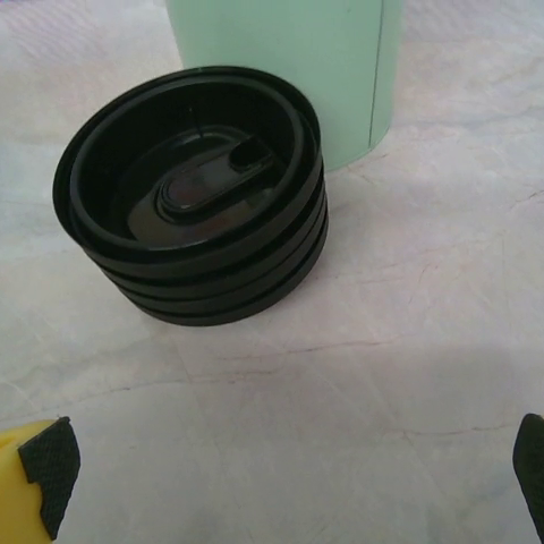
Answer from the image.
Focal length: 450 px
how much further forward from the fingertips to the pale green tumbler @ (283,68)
Looks like 12.5 centimeters.
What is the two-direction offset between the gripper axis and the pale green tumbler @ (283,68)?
You'd move 0.4 centimeters to the left and 6.8 centimeters up.
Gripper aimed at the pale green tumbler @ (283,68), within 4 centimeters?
No
